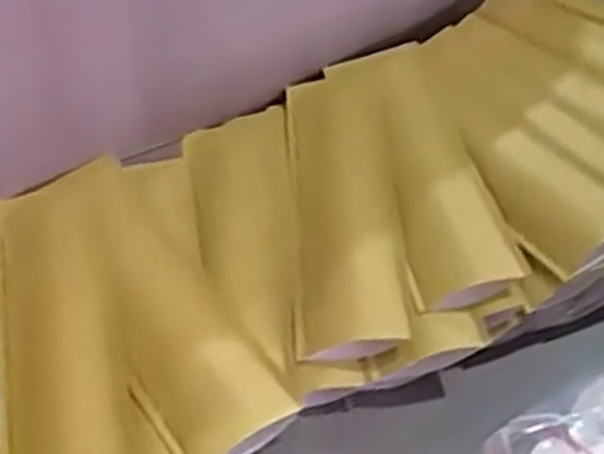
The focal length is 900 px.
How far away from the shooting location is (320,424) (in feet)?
1.845

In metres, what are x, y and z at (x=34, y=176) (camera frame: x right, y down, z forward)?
(-0.197, -0.039, 0.671)

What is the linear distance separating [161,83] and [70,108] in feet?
0.229

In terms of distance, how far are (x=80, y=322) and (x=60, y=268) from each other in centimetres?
4.8

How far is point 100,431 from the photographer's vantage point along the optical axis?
54.5cm

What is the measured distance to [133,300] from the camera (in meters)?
0.602

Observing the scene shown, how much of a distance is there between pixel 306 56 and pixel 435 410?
1.043 feet

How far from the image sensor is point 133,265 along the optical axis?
0.619 metres

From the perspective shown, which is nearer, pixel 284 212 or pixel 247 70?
pixel 284 212

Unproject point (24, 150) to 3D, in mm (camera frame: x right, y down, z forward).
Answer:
(-197, -55, 644)

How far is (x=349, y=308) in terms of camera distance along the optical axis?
57.9cm

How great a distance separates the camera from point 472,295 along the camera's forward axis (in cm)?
58.0

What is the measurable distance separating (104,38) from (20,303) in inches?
7.30

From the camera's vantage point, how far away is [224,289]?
1.988 ft

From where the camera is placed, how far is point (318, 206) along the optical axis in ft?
2.082

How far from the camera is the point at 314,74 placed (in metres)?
0.767

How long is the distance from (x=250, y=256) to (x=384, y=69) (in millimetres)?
225

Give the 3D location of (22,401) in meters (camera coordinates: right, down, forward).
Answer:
(-0.170, 0.105, 0.568)

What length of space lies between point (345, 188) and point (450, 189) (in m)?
0.075
